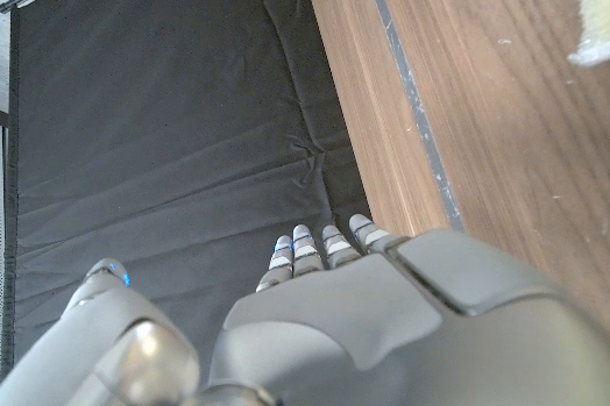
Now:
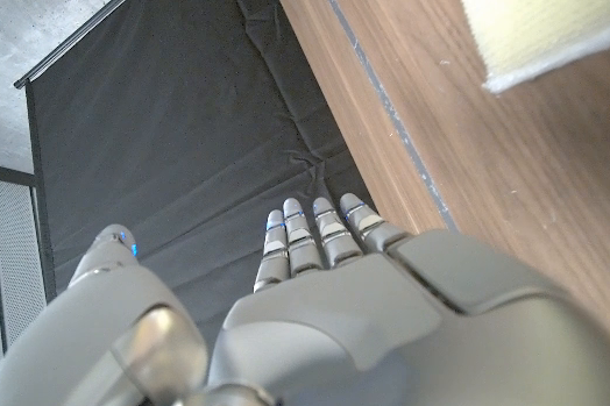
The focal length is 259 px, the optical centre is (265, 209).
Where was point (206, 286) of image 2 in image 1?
[183, 261]
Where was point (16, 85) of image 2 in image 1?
[1, 9]
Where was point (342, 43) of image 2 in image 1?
[372, 23]
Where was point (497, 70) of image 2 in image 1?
[601, 34]
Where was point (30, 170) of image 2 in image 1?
[5, 108]
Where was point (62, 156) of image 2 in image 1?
[43, 96]
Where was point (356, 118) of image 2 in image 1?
[369, 110]
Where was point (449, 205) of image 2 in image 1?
[463, 210]
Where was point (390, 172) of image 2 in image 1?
[397, 172]
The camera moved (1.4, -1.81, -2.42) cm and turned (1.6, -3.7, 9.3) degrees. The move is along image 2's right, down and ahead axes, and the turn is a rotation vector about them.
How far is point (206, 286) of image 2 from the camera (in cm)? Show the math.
Same point in image 1: (183, 261)
Lens distortion: small
Without the rotation = (183, 261) rotated by (-1.6, 3.7, -9.3) degrees = (210, 279)
Parallax in y = 279 - 286 = -7 px, too small to triangulate
Depth by eye ≈ 59.4 cm
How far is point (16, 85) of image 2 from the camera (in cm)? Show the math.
Same point in image 1: (1, 9)
Lens distortion: small, but non-square pixels can throw off triangulation
Depth by eye ≈ 93.4 cm
